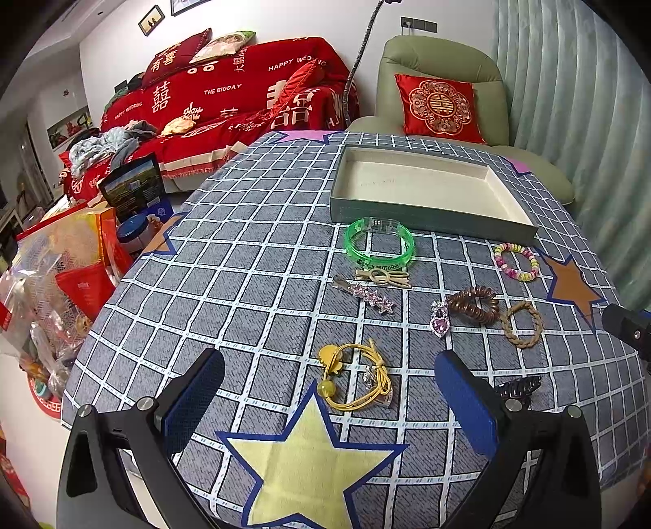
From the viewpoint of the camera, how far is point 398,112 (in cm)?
100.9

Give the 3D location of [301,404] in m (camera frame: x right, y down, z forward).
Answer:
(-0.020, 0.092, 0.167)

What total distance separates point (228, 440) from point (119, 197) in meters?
0.680

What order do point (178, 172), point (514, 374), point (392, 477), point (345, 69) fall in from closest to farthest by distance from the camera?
point (392, 477) < point (514, 374) < point (178, 172) < point (345, 69)

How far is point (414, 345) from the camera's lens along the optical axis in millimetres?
196

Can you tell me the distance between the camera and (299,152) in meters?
0.491

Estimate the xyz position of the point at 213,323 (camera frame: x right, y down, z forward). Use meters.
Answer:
(-0.107, 0.042, 0.216)

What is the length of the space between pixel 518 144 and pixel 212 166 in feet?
5.557

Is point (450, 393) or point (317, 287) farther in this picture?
point (317, 287)

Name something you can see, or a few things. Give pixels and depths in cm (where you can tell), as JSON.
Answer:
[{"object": "beaded bracelet", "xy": [517, 261]}, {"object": "star hair clip", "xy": [366, 294], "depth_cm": 22.9}, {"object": "red sofa", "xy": [228, 102], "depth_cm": 131.7}, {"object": "purple heart pendant", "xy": [440, 324], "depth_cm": 20.0}, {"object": "brown coil hair tie", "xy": [474, 303]}, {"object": "yellow hair tie", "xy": [358, 377]}]

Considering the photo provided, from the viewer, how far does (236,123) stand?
1053mm

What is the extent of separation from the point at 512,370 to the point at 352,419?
0.148 m

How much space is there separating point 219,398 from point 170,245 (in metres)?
0.230

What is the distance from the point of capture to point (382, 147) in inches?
16.28

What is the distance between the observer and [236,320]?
0.218 meters

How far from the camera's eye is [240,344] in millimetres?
201

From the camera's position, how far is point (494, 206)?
341 mm

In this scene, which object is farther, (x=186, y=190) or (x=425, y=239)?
(x=186, y=190)
